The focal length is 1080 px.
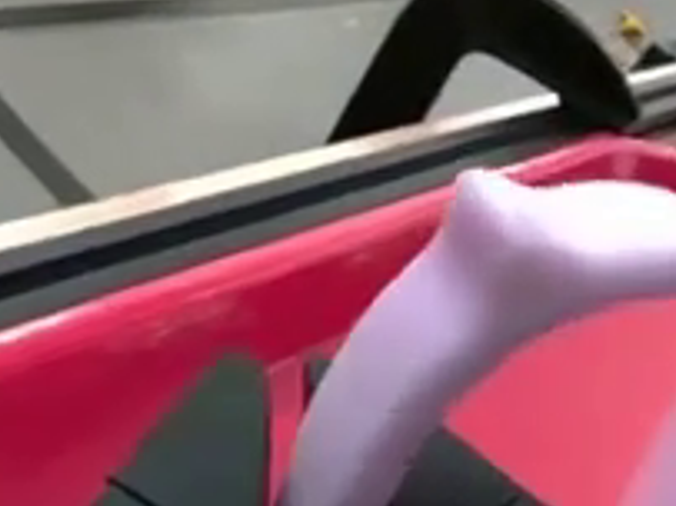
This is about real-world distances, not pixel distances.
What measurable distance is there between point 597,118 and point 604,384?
148 mm

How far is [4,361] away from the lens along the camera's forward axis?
20.3 cm

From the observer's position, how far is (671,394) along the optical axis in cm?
34.3

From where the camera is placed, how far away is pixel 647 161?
42.8 cm

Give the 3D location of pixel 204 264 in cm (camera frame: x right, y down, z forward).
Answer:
(-3.2, 0.3, 25.7)

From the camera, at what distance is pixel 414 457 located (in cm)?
8.2

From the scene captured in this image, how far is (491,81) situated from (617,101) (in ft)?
0.192

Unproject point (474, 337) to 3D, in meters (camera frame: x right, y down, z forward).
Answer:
(0.009, 0.006, 0.078)

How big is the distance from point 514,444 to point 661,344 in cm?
9.5

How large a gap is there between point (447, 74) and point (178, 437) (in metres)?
0.387

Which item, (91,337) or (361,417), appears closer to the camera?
(361,417)

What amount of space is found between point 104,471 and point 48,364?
26 millimetres

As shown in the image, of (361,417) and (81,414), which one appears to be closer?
(361,417)

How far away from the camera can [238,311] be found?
0.836ft

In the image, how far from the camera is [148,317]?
0.233 meters

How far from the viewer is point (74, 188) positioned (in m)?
1.778

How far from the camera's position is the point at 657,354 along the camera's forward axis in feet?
1.174

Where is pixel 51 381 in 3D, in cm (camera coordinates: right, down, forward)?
(-5.7, 2.6, 21.1)

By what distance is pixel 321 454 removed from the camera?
0.262ft
